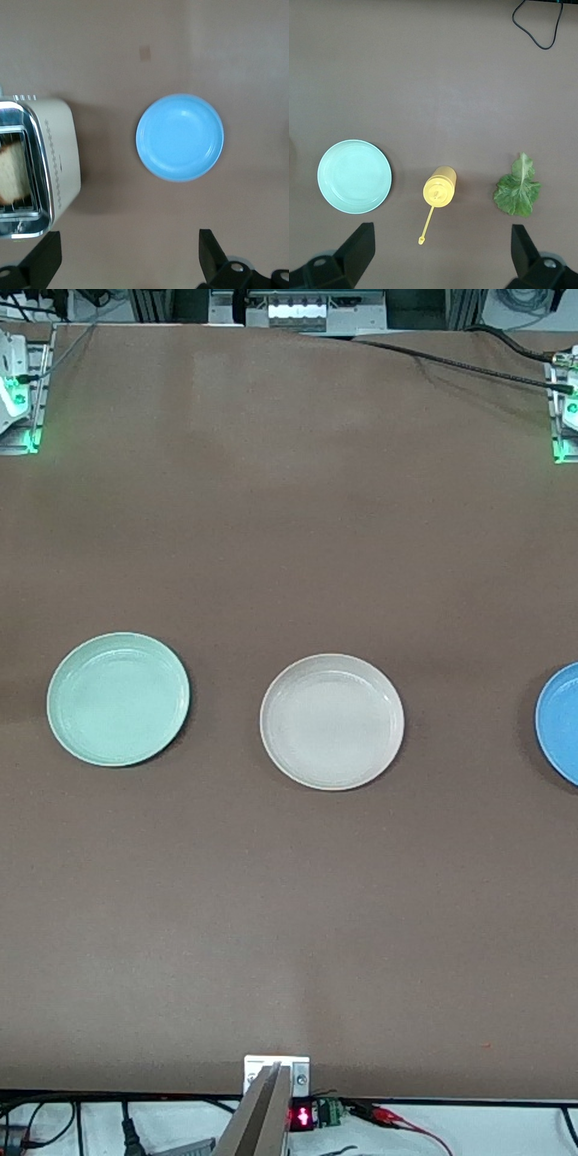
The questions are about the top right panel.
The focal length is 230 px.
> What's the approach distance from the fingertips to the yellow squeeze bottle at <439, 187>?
Roughly 293 millimeters.
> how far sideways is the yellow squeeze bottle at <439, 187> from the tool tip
Maybe 28 millimeters left.
